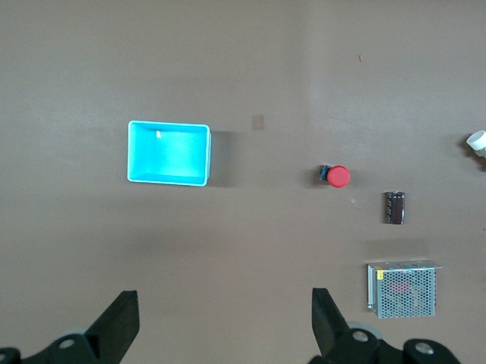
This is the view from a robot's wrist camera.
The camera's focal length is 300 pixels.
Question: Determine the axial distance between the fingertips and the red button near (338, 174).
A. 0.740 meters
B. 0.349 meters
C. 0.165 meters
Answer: B

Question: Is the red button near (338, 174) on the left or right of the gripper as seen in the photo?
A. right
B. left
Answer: A

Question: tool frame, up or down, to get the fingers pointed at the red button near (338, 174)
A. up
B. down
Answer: A

